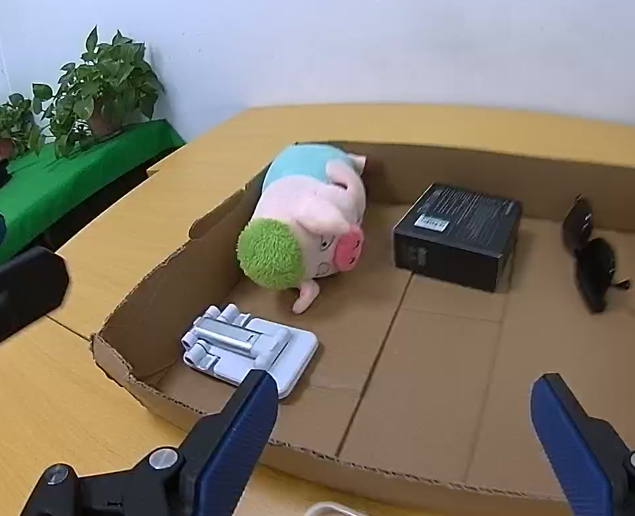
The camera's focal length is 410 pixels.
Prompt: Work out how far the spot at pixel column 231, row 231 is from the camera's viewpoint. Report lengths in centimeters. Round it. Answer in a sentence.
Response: The depth is 36 cm.

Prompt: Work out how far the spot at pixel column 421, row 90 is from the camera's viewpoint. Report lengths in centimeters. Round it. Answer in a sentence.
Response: The depth is 84 cm.

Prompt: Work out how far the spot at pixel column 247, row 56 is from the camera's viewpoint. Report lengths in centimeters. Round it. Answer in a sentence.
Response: The depth is 94 cm.

